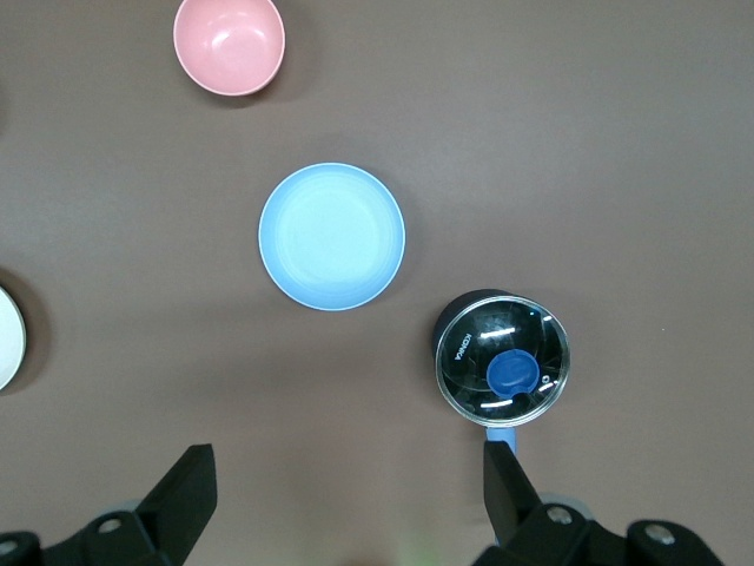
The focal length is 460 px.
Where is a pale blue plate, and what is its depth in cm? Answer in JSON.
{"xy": [331, 224], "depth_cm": 63.7}
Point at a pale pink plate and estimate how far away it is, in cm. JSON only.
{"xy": [229, 41], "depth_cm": 59.2}
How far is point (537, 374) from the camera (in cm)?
54.7
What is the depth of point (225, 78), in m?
0.593
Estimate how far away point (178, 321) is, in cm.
66.2
